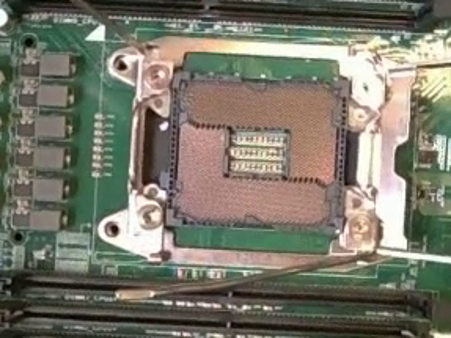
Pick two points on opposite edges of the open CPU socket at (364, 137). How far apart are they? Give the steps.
Actual span ≈ 7.0 cm
Endpoints: (361, 254), (367, 47)
Apparent span = √((367 - 361)² + (254 - 47)²) = 207 px
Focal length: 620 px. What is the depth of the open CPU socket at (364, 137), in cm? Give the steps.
Depth = focal length × actual span / apparent span = 620 × 7.0 / 207 = 21.0 cm
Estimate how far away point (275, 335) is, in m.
0.207
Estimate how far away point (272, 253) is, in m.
0.209
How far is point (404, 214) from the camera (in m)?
0.198
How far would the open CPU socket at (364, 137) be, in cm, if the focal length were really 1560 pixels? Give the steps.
Depth = focal length × actual span / apparent span = 1560 × 7.0 / 207 = 52.8 cm
